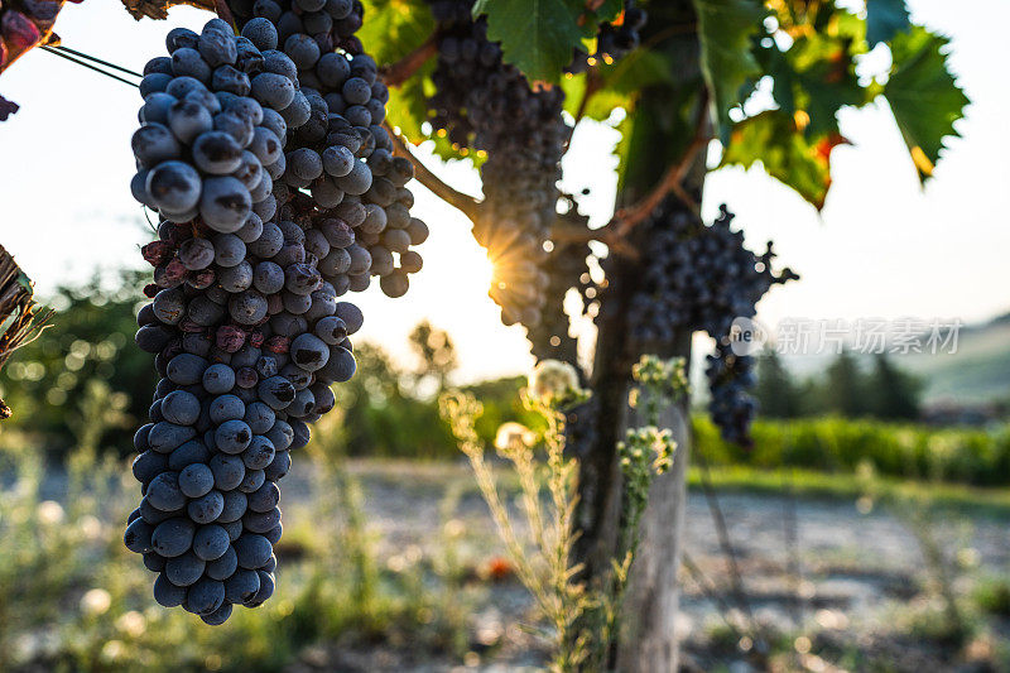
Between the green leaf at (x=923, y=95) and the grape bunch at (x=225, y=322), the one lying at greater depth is the green leaf.
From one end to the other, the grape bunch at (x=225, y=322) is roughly 226 mm.
